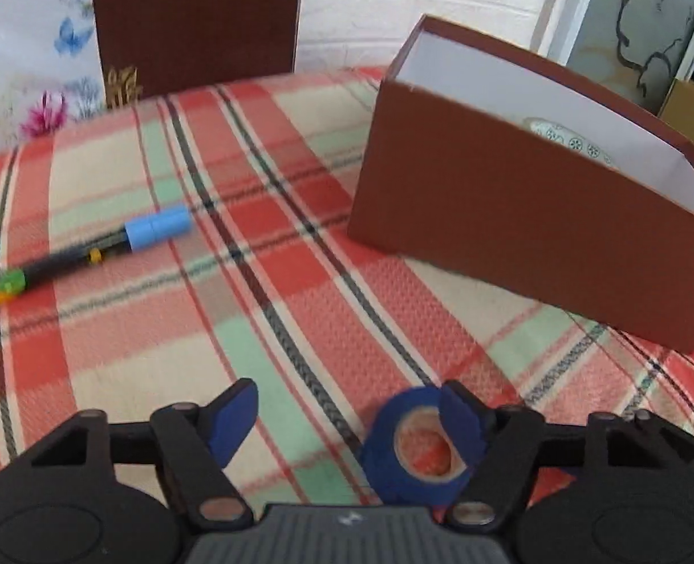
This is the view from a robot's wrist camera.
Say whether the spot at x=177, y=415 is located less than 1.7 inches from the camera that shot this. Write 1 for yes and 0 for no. 0
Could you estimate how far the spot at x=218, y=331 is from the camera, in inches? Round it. 8 inches
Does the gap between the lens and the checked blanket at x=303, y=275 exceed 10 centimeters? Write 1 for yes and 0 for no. 1
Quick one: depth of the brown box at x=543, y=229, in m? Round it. 0.21 meters
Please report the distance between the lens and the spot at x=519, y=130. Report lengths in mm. 176 millimeters
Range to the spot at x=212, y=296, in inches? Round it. 9 inches
